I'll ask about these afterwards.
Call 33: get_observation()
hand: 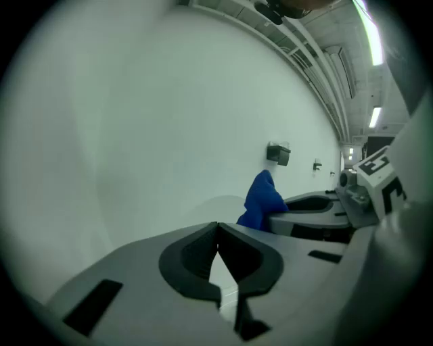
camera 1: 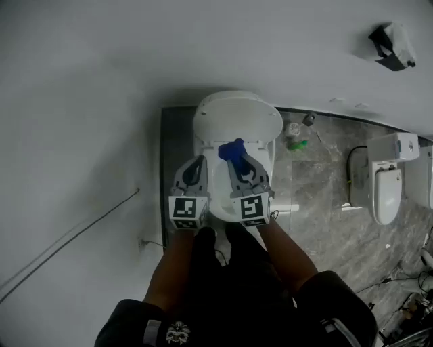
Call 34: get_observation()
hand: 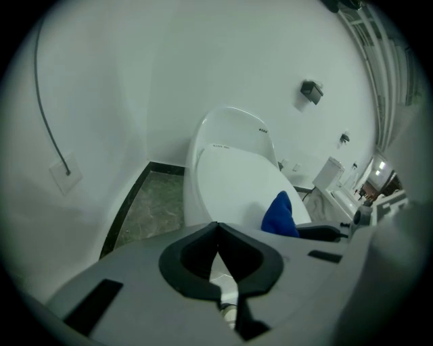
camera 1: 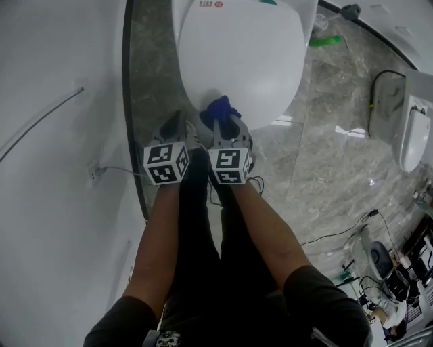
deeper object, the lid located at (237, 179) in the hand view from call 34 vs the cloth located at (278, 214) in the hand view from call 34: the lid
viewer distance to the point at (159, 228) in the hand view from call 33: 49 centimeters
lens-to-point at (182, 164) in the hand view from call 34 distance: 83 centimeters
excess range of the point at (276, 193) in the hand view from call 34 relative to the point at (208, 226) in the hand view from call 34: 19 centimeters
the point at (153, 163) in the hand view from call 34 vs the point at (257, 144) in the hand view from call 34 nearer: the point at (257, 144) in the hand view from call 34
